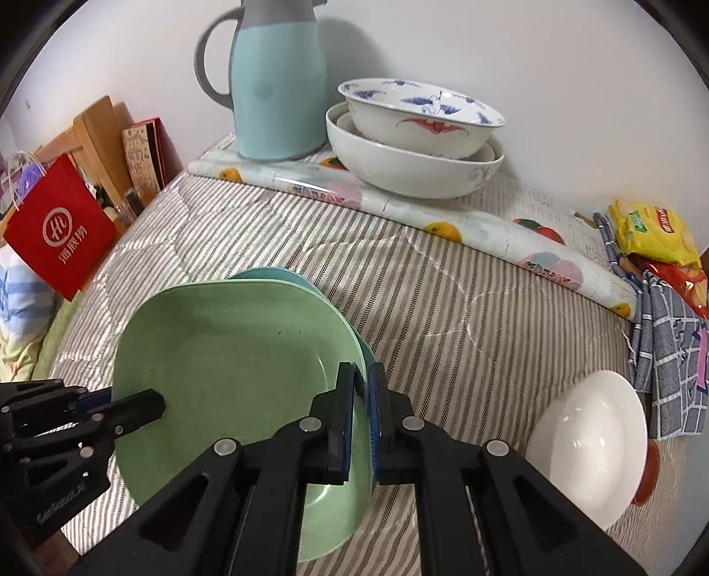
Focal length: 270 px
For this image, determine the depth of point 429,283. Its depth is about 22.7 cm.
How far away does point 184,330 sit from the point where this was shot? Roughly 14.2 cm.
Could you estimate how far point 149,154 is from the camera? I'd say 42.7 cm.
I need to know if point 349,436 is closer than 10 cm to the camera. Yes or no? Yes
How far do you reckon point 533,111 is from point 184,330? About 44.8 cm apart.
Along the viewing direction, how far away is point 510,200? 30.1 cm from the camera.
